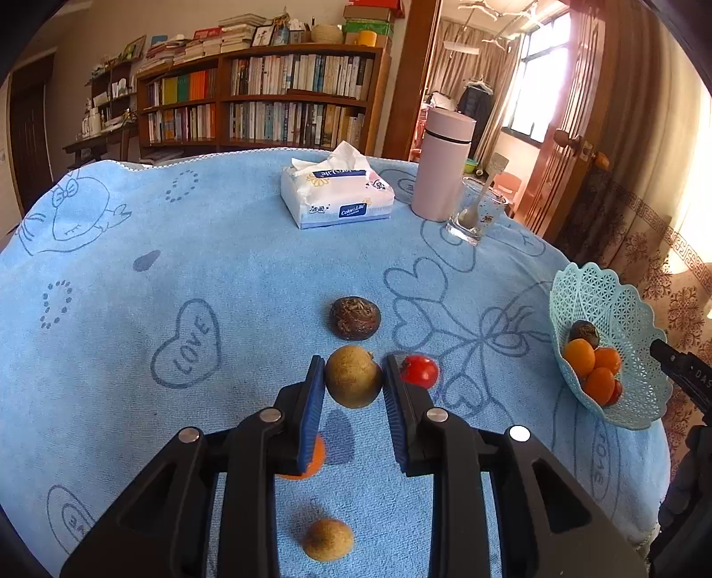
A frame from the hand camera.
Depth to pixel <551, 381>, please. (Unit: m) 0.207 m
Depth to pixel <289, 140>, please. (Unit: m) 1.197 m
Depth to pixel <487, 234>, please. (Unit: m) 0.376 m
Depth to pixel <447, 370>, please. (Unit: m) 0.205 m
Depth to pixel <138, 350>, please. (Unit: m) 0.164 m
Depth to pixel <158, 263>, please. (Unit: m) 0.227 m
